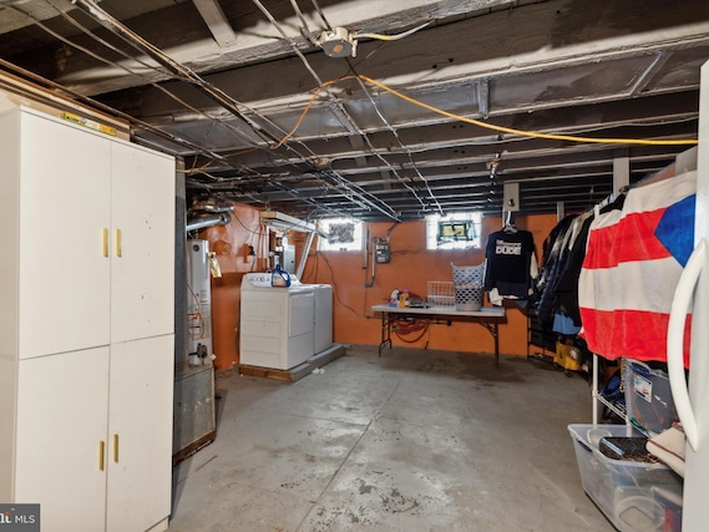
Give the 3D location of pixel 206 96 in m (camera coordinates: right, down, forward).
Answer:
(-0.86, -0.99, 1.90)

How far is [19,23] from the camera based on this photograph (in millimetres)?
1257

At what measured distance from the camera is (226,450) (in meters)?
2.49

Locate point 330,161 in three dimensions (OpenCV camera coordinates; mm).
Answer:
(-202, -879, 2744)

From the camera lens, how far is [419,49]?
1.53 metres

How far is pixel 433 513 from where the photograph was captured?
1.85m

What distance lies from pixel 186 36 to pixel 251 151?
1.50m

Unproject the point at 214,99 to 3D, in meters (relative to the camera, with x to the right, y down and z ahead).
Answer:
(-0.73, -0.87, 1.70)

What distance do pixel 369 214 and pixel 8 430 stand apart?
4.77 meters

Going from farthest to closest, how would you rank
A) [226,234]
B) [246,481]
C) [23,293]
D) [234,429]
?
[226,234] → [234,429] → [246,481] → [23,293]

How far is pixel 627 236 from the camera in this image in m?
1.54

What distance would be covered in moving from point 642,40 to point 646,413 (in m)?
1.84

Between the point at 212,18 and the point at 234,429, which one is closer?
the point at 212,18

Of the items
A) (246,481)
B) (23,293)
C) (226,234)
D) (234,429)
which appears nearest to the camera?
(23,293)

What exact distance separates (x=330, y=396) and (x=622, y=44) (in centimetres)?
351

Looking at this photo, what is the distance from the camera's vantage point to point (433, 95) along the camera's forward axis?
5.92 feet

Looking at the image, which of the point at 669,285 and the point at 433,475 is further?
the point at 433,475

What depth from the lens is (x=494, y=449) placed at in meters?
2.54

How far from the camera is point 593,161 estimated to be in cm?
269

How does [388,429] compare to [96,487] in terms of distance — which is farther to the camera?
[388,429]

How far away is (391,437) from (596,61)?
2729mm

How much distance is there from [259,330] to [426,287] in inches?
115

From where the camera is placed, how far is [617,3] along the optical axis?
1298mm
